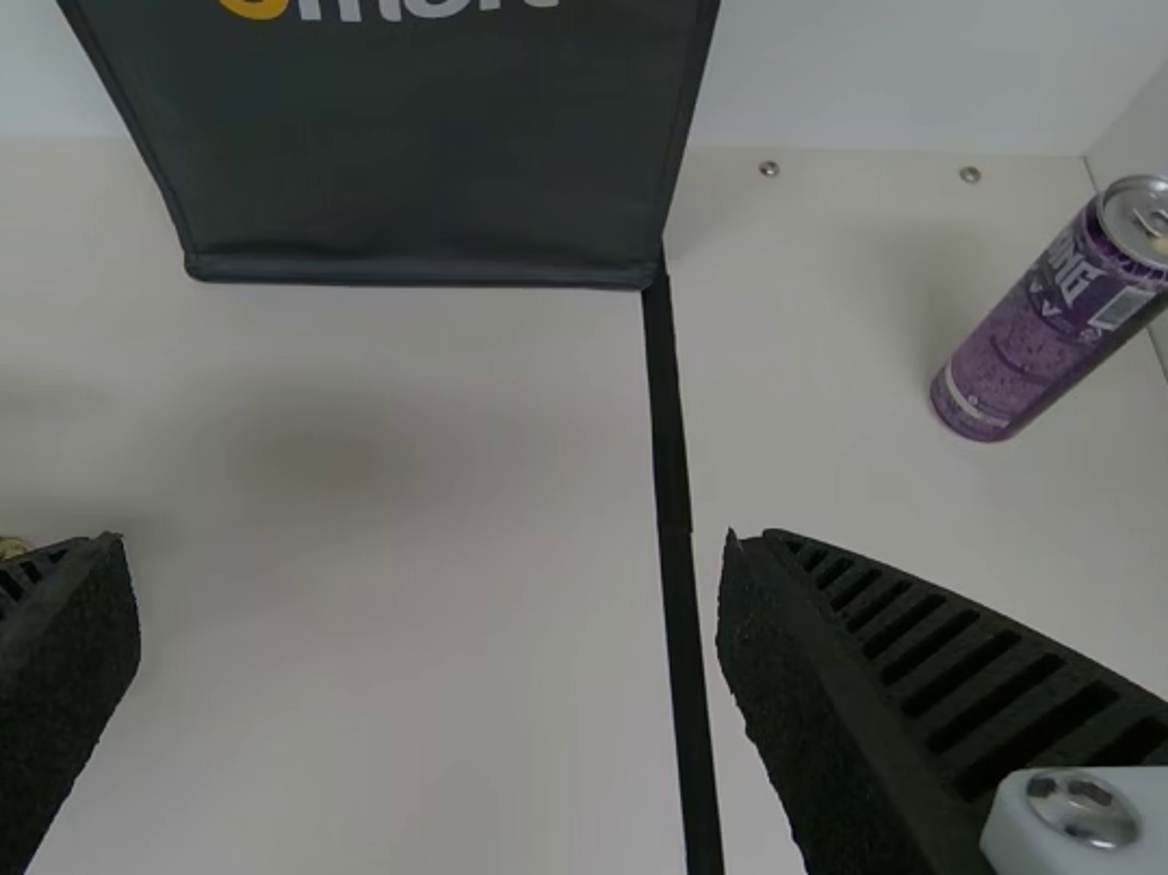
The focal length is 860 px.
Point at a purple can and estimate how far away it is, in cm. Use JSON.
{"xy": [1065, 308], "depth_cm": 39.6}
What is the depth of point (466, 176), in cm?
47.1
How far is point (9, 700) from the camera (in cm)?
8.3
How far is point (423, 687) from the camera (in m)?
0.434
